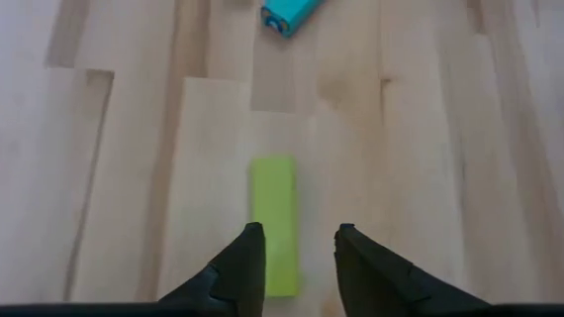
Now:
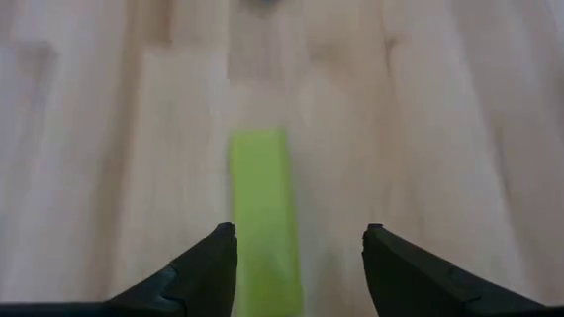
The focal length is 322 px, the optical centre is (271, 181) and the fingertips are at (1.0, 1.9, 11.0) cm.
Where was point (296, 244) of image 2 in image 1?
[297, 241]
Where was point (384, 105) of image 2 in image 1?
[375, 135]
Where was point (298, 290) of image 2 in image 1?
[295, 275]
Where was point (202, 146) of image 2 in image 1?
[229, 162]
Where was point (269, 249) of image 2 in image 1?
[277, 243]
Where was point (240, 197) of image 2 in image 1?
[258, 206]
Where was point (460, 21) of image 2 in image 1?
[446, 65]
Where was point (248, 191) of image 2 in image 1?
[265, 201]
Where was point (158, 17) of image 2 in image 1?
[197, 50]
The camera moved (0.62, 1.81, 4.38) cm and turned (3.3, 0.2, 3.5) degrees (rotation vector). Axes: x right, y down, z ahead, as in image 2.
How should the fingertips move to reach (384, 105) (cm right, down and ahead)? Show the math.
Same point in image 1: (375, 135)
Lens distortion: small
Corrected for the turn = (375, 135) rotated by (-3.3, -0.2, -3.5) degrees = (371, 148)
Parallax in y = 148 − 105 = 43 px
Pixels from centre = 148 − 181 = -33 px
Depth = (focal length × move down − pixels from centre × move ahead) ÷ parallax = (322 × 1.81 − (-33) × 4.38) ÷ 43 = (582.82 − (-144.54)) ÷ 43 = 727.36 ÷ 43 = 16.9 cm
Right of the camera = (x − centre x) × depth ÷ focal length = (384 − 271) × 16.9 ÷ 322 = 5.9 cm
Down from the camera = (y − centre y) × depth ÷ focal length = (105 − 181) × 16.9 ÷ 322 = -4.0 cm
From the fingertips = (right, down, depth) − fingertips = (5.9, -4.0, 16.9) − (1.0, 1.9, 11.0) = (4.9, -5.9, 5.9) cm
Between the fingers? no
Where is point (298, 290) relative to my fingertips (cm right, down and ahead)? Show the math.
Same point in image 1: (295, 275)
Lens distortion: small
Corrected for the turn = (295, 275) rotated by (-3.3, -0.2, -3.5) degrees = (301, 294)
Parallax in y = 294 − 290 = 4 px, too small to triangulate
Depth ≈ 11.9 cm
Right of the camera = (x − centre x) × depth ÷ focal length = (298 − 271) × 11.9 ÷ 322 = 1.0 cm
Down from the camera = (y − centre y) × depth ÷ focal length = (290 − 181) × 11.9 ÷ 322 = 4.0 cm
From the fingertips = (right, down, depth) − fingertips = (1.0, 4.0, 11.9) − (1.0, 1.9, 11.0) = (0.0, 2.1, 0.9) cm
Between the fingers? no
